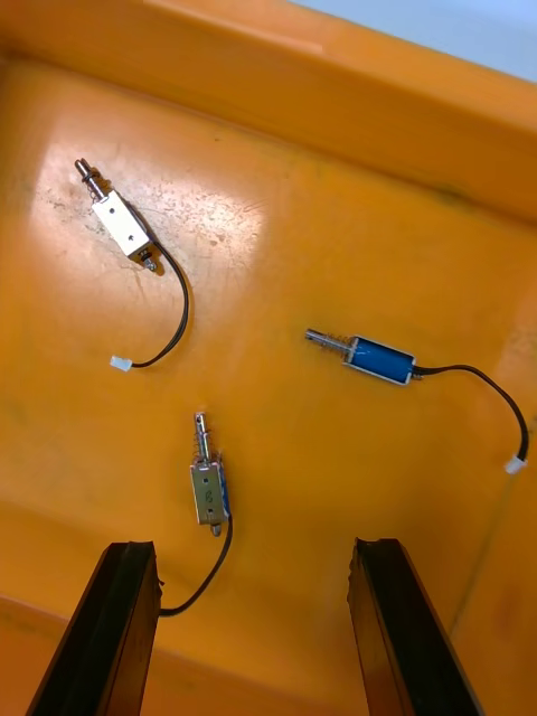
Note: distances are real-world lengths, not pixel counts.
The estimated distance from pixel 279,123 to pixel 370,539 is 21cm.
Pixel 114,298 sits 22cm from the camera.
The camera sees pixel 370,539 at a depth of 22cm.
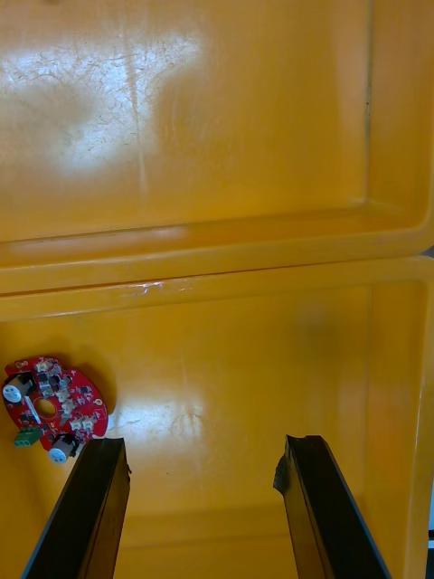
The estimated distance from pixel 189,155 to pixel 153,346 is 14cm.
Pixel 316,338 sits 28cm from the camera.
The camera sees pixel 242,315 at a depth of 27cm.
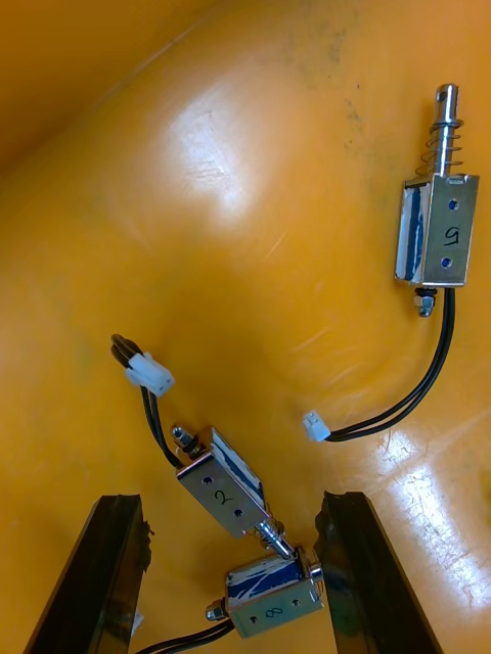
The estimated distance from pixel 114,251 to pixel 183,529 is 10cm.
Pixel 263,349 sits 13cm from the camera.
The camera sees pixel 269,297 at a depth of 12cm.
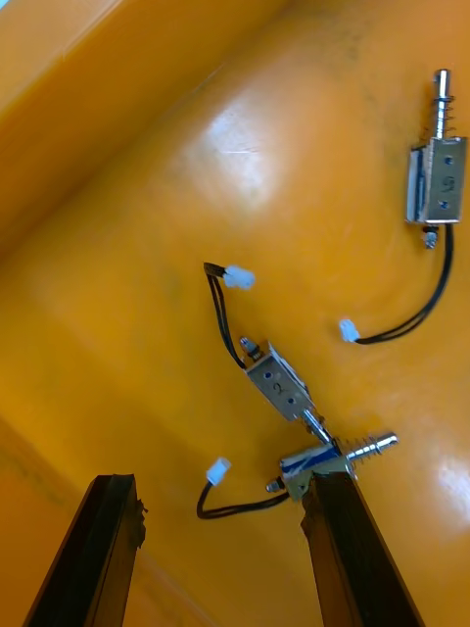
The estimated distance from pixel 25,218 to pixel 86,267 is 3cm.
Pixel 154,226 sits 15cm from the camera.
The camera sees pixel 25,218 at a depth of 14cm.
